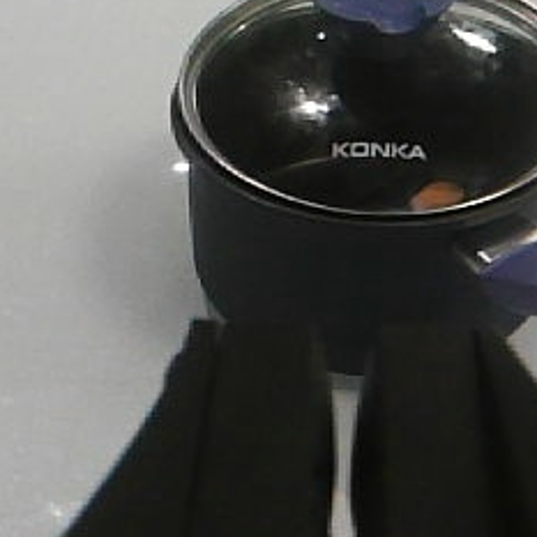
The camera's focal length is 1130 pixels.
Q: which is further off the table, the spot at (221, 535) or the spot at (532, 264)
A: spot at (221, 535)
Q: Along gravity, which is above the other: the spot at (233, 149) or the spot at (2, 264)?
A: spot at (233, 149)
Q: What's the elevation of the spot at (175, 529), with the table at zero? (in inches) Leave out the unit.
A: 10.5
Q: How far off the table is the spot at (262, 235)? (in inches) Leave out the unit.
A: 2.6
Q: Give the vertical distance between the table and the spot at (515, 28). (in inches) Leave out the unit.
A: 4.1
